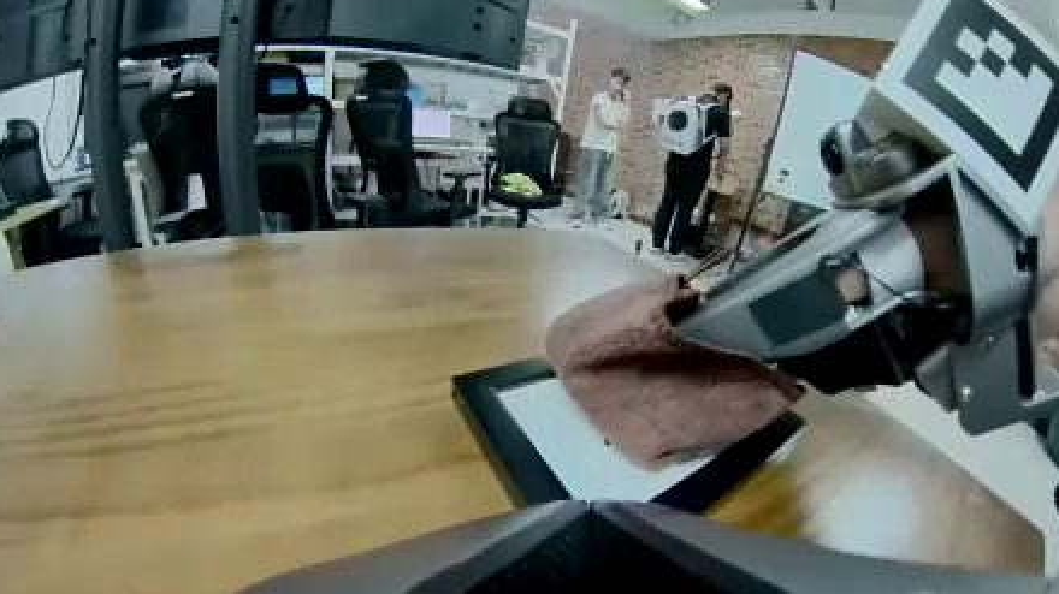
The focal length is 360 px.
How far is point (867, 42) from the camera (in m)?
2.144
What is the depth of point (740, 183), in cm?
344.4
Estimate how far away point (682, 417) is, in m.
0.142
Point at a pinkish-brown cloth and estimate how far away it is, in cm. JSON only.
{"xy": [665, 395], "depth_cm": 14.4}
